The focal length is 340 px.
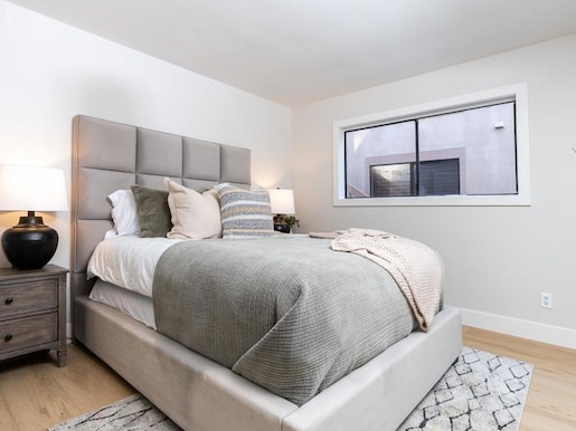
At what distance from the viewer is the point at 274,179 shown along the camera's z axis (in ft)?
13.6

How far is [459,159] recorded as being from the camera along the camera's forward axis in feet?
10.8

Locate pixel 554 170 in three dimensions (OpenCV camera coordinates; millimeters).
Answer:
(2011, -344, 2604)

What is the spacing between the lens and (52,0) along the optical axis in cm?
219

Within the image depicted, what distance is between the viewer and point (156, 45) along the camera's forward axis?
9.12ft

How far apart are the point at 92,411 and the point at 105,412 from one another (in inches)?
2.8

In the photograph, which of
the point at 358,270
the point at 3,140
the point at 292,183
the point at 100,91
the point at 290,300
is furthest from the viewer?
the point at 292,183

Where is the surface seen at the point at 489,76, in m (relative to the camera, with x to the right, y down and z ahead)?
(1.69, -1.17, 2.89)

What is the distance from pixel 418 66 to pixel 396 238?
6.01 feet

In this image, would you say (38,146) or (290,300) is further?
(38,146)

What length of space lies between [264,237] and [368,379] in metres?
1.41

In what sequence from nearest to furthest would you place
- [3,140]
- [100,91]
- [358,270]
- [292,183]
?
1. [358,270]
2. [3,140]
3. [100,91]
4. [292,183]

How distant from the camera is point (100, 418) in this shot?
160cm

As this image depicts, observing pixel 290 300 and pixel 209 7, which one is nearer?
pixel 290 300

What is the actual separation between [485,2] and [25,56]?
3035mm

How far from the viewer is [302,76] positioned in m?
3.38

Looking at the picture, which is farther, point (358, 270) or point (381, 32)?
point (381, 32)

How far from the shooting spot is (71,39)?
98.7 inches

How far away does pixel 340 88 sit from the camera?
12.1 ft

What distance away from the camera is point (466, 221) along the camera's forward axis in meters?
3.02

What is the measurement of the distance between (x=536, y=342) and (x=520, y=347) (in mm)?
241

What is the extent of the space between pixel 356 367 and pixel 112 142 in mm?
2348

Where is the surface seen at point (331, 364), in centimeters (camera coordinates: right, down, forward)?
(14, 49, 114)
